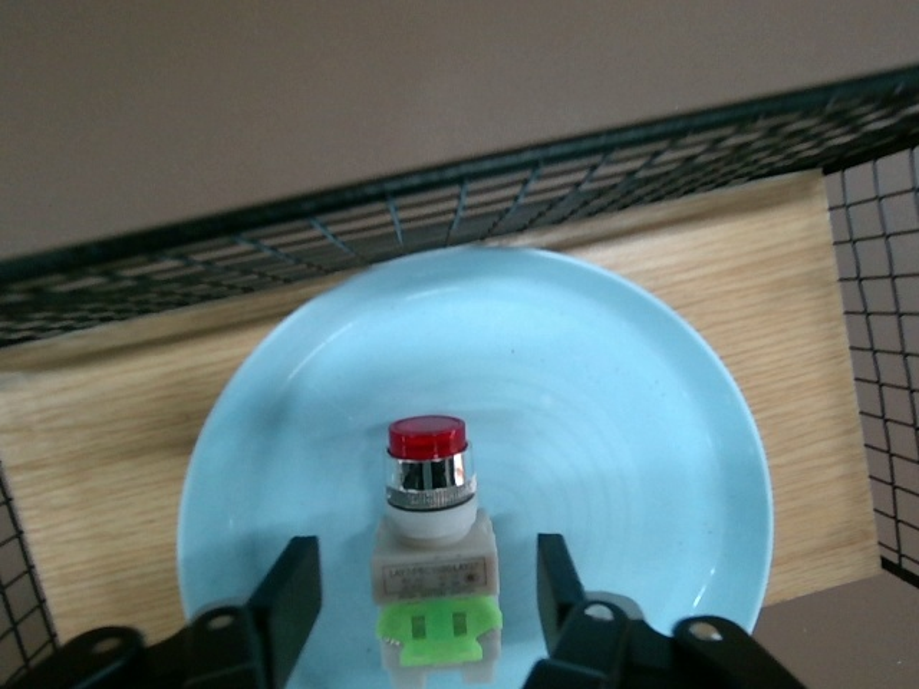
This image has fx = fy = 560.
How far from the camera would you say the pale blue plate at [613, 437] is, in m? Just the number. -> 0.192
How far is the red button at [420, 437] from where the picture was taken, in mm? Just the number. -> 163
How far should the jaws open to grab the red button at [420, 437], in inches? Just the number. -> 0.9
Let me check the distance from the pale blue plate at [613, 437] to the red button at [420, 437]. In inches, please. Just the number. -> 2.8
